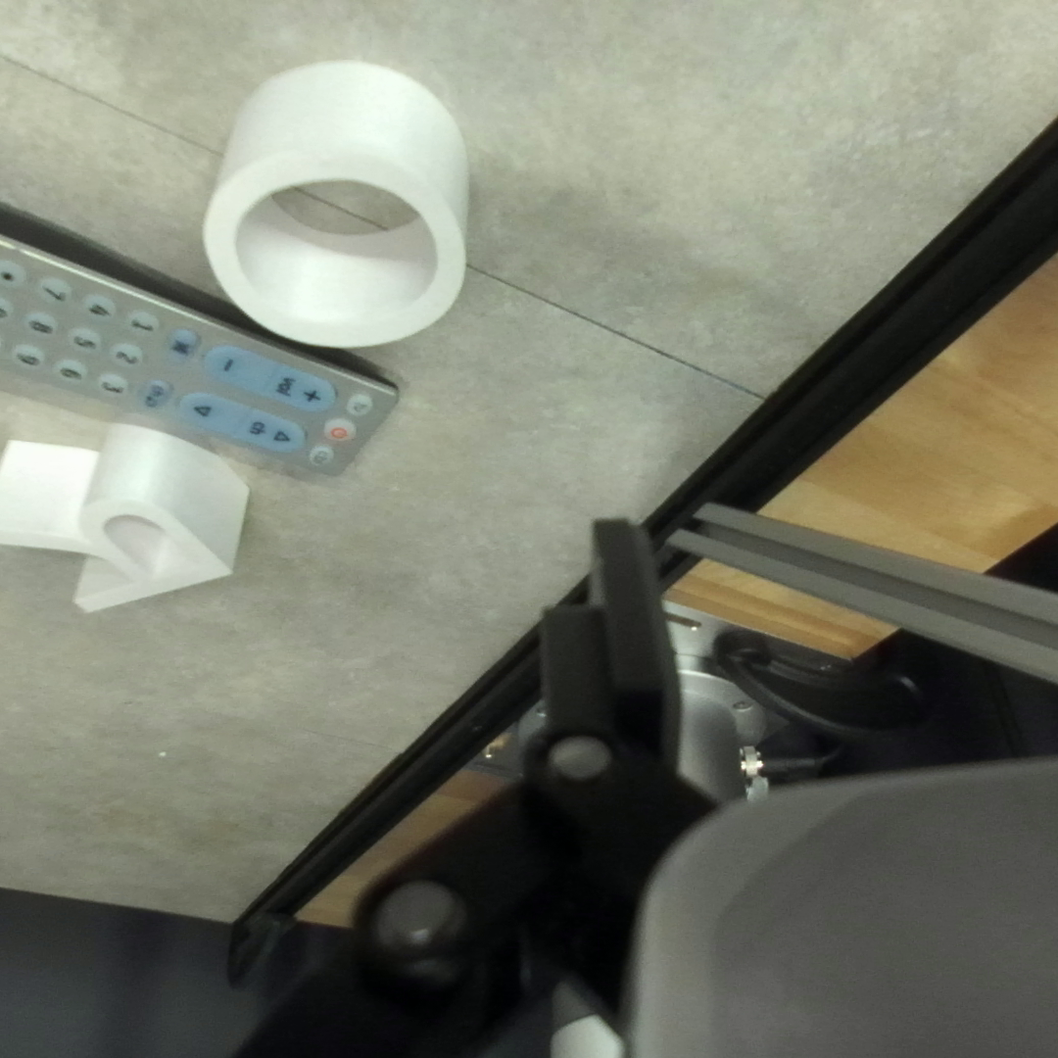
The white tape roll is roughly 6.1 centimeters across.
The white tape roll has a depth from the camera of 25.3 centimeters.
The depth at the white bracket is 34.5 centimeters.
Measured in 3D, the distance from the white tape roll at column 337, row 122 to the white bracket at column 141, row 501 is 15.1 centimeters.
